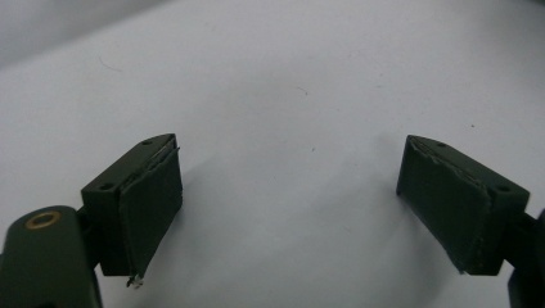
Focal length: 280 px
<question>depth from camera for point (363,30)
[m]</question>
<answer>~0.145 metres</answer>
<question>depth from camera for point (175,89)
[m]</question>
<answer>~0.128 metres</answer>
<question>depth from camera for point (415,72)
[m]</question>
<answer>~0.133 metres</answer>
